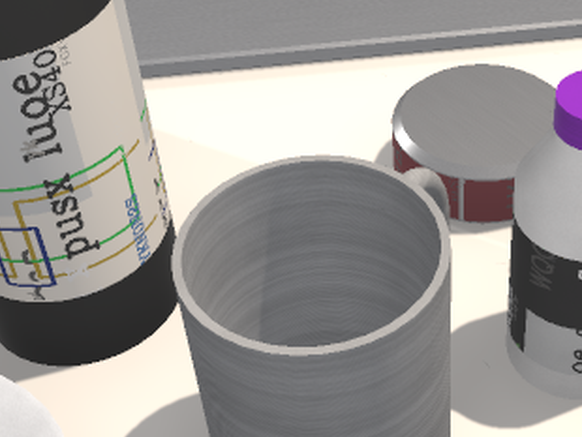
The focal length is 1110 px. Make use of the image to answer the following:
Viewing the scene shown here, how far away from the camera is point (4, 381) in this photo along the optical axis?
441mm

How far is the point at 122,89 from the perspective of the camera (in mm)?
407

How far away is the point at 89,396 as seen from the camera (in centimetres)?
45.9

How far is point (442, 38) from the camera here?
1.979ft

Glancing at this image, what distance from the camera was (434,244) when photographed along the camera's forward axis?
367 mm
